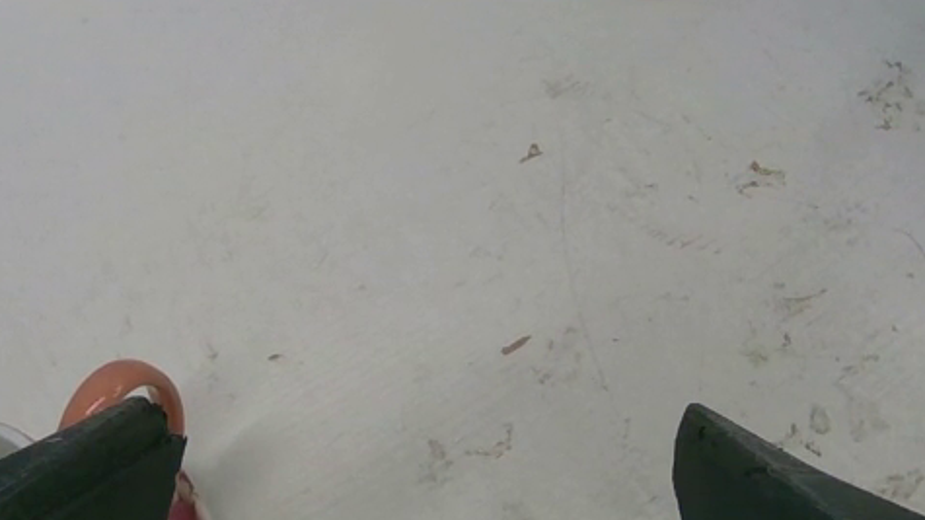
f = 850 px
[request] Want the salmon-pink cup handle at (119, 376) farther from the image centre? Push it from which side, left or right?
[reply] right
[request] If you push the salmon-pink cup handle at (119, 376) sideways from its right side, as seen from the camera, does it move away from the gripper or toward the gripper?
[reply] away from the gripper
